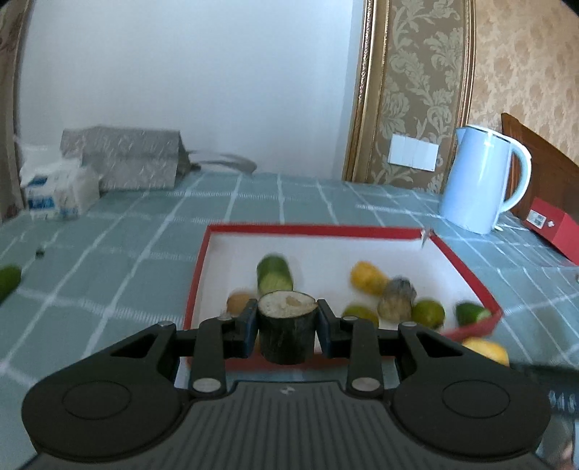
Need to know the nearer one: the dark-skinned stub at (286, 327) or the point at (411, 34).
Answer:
the dark-skinned stub at (286, 327)
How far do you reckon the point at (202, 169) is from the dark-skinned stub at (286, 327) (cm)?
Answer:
59.5 cm
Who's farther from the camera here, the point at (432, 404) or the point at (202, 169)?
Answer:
the point at (202, 169)
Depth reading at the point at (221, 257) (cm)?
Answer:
31.2 cm
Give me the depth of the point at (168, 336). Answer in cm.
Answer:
8.2 cm
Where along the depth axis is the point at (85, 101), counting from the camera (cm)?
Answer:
60.9 cm
